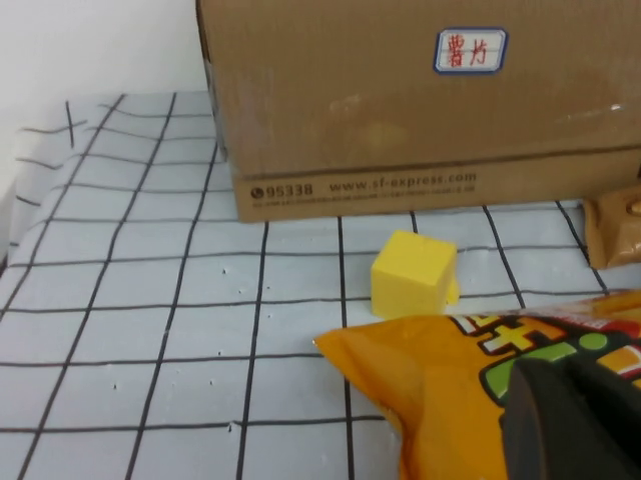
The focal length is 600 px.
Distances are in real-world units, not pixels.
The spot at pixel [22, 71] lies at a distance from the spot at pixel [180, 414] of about 41 cm.
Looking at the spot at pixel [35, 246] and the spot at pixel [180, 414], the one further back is the spot at pixel [35, 246].
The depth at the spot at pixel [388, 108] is 35 cm.
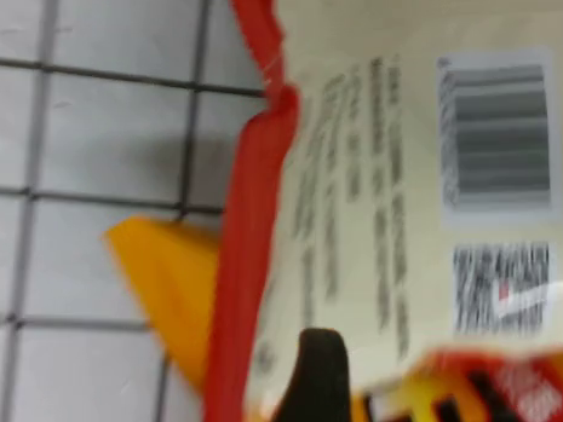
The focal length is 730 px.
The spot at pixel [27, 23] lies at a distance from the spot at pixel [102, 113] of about 4 cm.
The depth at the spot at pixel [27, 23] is 24 cm.
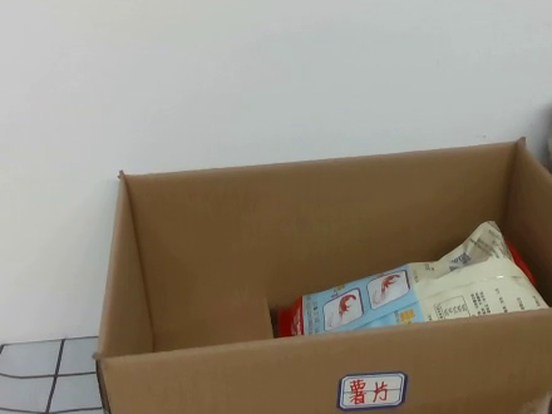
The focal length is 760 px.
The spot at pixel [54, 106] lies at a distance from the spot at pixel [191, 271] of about 16 cm.
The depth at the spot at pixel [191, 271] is 60 cm.
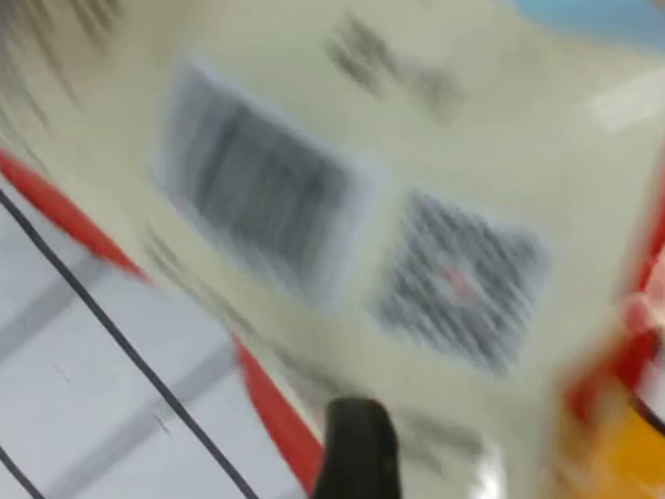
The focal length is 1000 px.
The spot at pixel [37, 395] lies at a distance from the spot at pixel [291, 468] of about 7 cm.
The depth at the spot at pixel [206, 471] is 27 cm.
